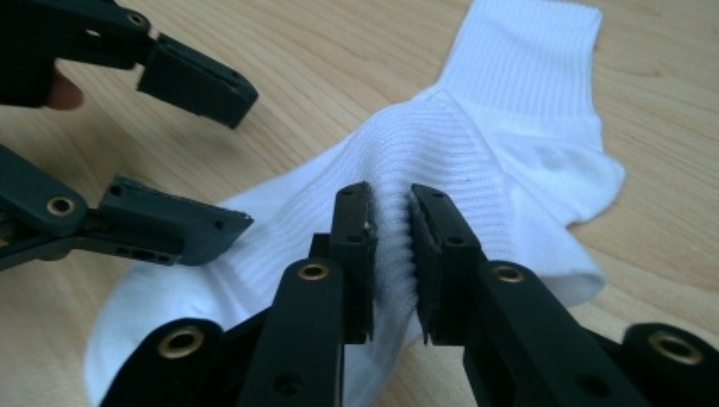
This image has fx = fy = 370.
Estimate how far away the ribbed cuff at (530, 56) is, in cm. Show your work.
True size ≈ 7.3 cm
Opposite edges: (453, 50), (591, 62)
Apparent size = √((591 - 453)² + (62 - 50)²) = 139 px
Depth = focal length × true size / apparent size = 370 × 7.3 / 139 = 19.4 cm
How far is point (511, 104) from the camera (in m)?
0.174
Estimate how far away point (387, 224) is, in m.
0.093
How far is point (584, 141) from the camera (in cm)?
16.1
